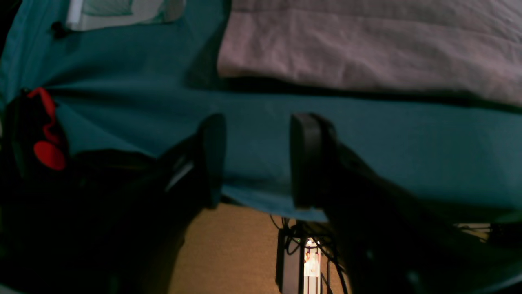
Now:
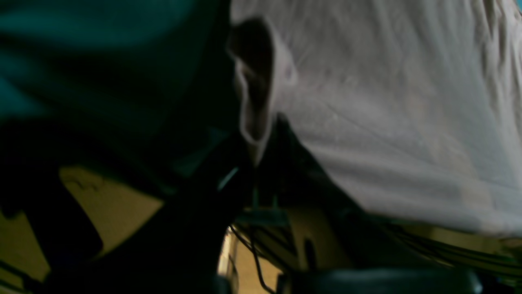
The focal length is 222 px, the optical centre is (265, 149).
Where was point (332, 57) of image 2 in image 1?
[348, 38]
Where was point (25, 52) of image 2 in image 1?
[107, 102]
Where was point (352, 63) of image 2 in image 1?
[376, 36]
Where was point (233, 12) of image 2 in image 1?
[241, 30]
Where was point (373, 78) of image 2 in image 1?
[407, 44]
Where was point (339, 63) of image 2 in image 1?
[358, 42]
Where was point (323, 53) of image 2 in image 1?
[336, 37]
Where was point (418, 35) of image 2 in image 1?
out of view
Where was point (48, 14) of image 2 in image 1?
[118, 74]
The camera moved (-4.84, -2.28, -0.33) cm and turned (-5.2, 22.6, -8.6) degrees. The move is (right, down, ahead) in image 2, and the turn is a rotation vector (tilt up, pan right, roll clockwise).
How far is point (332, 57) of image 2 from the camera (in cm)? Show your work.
Same point in image 1: (348, 38)
Lens distortion: small
Corrected for the turn = (348, 38) rotated by (5.2, -22.6, 8.6) degrees = (275, 29)
Parallax in x = 275 - 332 = -57 px
Pixels from centre = 275 - 265 = 10 px
Depth = (focal length × move right - pixels from centre × move ahead) / parallax = (222 × (-4.84) - 10 × (-0.33)) / (-57) = (-1074.48 - (-3.3)) / (-57) = -1071.18 / (-57) = 18.8 cm
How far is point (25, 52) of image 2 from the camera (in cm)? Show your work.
Same point in image 1: (107, 102)
Lens distortion: too large to triangulate
Depth by eye ≈ 11.4 cm
